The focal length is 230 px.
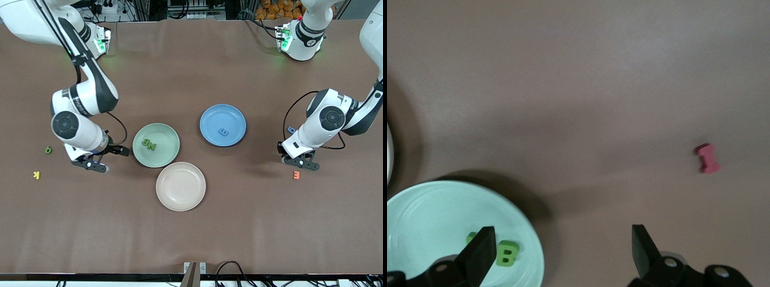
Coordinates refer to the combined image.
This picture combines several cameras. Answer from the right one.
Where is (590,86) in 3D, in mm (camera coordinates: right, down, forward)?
(11, -60, 239)

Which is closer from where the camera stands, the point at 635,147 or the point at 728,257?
the point at 635,147

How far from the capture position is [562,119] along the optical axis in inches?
9.76

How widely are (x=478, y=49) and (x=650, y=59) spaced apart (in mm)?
173

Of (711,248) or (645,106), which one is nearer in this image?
(645,106)

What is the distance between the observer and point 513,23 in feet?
0.740

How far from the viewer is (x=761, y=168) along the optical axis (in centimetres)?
25.9

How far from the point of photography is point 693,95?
0.240 m

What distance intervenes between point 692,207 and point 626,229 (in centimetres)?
8.2

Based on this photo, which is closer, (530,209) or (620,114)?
(620,114)

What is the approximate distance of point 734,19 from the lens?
22.3cm

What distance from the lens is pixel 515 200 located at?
27.2 centimetres

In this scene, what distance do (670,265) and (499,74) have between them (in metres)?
0.222

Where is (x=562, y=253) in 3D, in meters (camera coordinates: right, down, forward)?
(-0.022, 0.137, 0.289)

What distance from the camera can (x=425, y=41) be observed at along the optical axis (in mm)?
230

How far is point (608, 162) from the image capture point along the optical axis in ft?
0.850

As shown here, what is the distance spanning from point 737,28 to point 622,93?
12.7 centimetres
